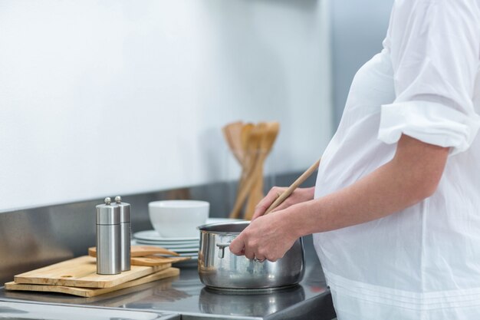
* **d(the white plate at [179, 239], the stainless steel pot at [241, 266]):** 1.3 feet
* **d(the wooden spatula at [140, 251], the wooden spoon at [251, 174]):** 2.3 feet
* **d(the stainless steel pepper grinder at [108, 239], the spot at [271, 0]):** 4.4 feet
* **d(the spot at [164, 219], the spot at [280, 200]):** 1.5 feet
* **the wooden spatula at [140, 251] distance from lens:** 7.8 feet
* **the stainless steel pot distance from lens:** 7.0 feet
* **the stainless steel pepper grinder at [108, 239] depth estimate:** 7.4 feet
